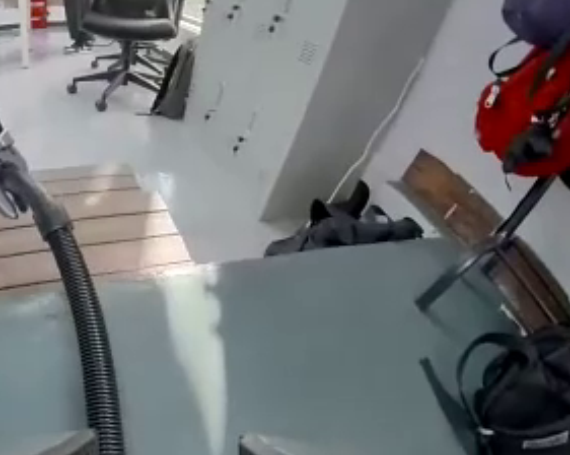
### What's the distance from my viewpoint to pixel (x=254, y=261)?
55.2cm.

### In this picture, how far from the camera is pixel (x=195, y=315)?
40.6cm.

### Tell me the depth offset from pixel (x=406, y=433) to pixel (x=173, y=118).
128.2cm.

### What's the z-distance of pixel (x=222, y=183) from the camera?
132.8cm.

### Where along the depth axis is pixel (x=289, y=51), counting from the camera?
98.8cm.

